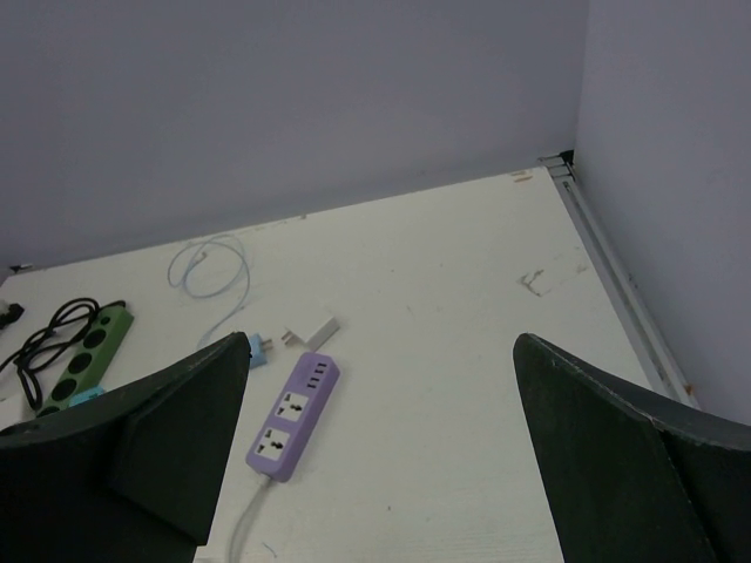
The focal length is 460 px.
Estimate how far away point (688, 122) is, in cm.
46.8
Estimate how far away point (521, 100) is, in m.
0.754
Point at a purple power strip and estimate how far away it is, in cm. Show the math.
Position in the image: (277, 448)
Opposite edges: (264, 474), (323, 356)
Size in the image = sqrt((323 - 264)**2 + (474 - 356)**2) = 132 px
True size ~ 15.7 cm
Distance from the camera = focal length * true size / size in the image = 460 * 15.7 / 132 = 54.7 cm
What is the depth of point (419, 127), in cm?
78.2
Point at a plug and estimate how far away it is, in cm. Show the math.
Position in the image: (259, 346)
Opposite edges: (259, 335), (260, 365)
Size in the image = sqrt((260 - 259)**2 + (365 - 335)**2) = 30 px
True size ~ 4.1 cm
Distance from the camera = focal length * true size / size in the image = 460 * 4.1 / 30 = 62.9 cm
